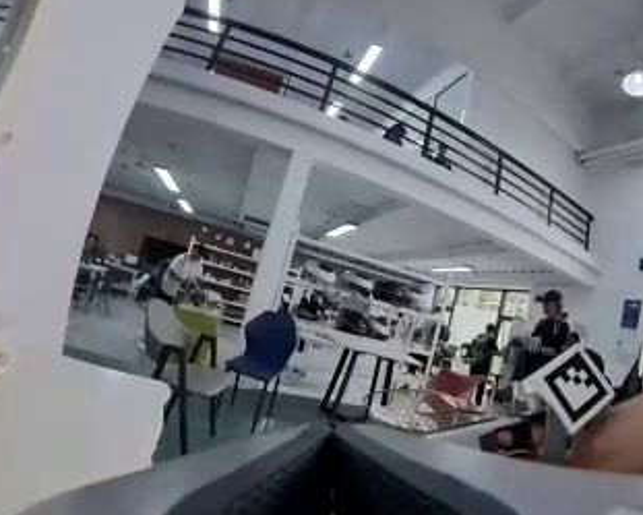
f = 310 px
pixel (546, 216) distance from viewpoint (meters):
4.44
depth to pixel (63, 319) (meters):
0.89
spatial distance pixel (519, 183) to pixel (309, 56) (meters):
3.60
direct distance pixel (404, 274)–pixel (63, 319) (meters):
3.31
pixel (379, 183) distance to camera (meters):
3.36
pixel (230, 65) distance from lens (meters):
3.06
